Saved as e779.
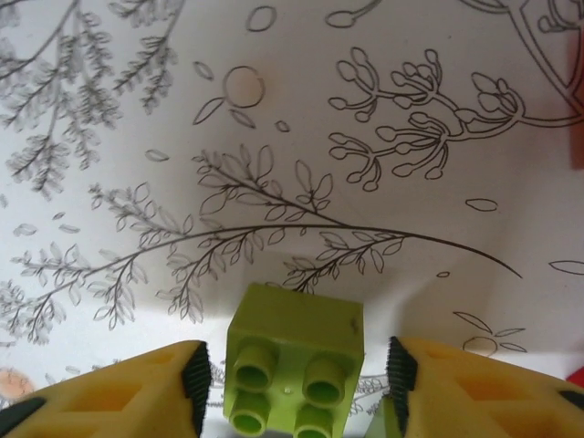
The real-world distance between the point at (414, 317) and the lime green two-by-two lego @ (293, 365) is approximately 3.5 centimeters.
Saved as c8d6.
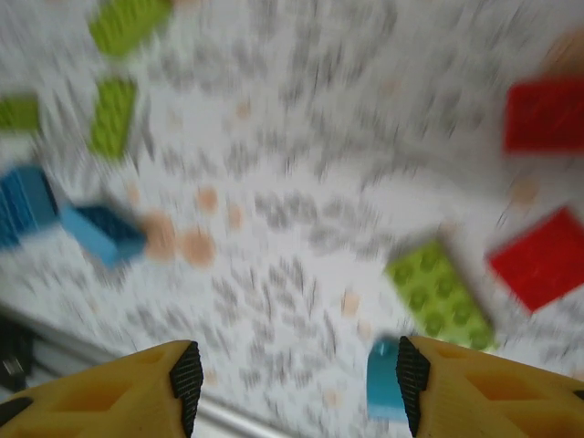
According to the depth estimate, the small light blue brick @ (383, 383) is 19.4 centimeters from the camera.
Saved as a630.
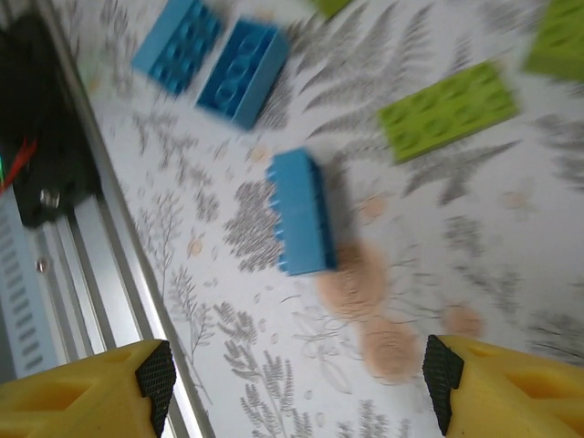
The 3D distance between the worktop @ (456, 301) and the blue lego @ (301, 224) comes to 8.6 centimeters.
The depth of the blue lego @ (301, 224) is 17.5 centimeters.
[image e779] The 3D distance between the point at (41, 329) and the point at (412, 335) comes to 12.0 centimeters.
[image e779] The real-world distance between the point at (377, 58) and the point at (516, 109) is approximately 3.0 centimeters.
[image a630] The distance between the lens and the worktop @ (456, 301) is 17.6 centimeters.
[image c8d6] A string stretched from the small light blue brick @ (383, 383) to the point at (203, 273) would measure 14.9 centimeters.
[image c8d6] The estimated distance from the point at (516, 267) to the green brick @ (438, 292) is 3.9 centimeters.
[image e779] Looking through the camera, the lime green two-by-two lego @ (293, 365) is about 8.2 centimeters away.
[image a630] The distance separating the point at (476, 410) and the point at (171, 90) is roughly 24.9 centimeters.
